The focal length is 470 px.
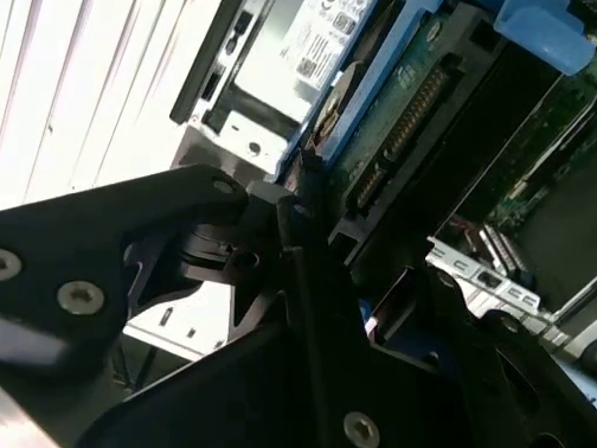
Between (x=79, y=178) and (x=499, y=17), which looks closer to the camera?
(x=499, y=17)

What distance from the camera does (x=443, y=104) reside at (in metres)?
0.11

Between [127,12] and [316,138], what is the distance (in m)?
0.34

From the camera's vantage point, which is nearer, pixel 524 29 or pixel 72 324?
pixel 72 324

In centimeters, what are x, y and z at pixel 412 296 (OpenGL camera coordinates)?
(2.9, -1.9, -11.9)

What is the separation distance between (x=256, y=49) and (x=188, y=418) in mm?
265

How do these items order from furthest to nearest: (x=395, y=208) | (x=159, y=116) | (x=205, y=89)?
(x=159, y=116) → (x=205, y=89) → (x=395, y=208)

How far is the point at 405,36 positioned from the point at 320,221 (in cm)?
6.2

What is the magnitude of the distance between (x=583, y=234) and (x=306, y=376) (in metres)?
0.41

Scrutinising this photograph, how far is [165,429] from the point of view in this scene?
0.06 m

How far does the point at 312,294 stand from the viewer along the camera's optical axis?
0.280 feet

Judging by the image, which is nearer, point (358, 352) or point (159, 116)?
point (358, 352)

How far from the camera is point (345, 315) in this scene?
84 mm

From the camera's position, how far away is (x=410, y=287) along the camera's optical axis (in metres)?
0.12

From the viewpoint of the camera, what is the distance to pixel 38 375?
0.07m

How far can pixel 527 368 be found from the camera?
103mm

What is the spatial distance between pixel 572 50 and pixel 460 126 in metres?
0.03

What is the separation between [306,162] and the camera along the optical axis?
15.5 centimetres

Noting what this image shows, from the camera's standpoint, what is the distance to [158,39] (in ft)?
1.46

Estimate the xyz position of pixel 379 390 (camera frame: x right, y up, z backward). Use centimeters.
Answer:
(1.2, -2.6, -7.1)

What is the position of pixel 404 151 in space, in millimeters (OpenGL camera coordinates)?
(27, 18, -116)

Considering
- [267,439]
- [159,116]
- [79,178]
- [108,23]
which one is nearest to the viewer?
[267,439]

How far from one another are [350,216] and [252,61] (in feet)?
0.66
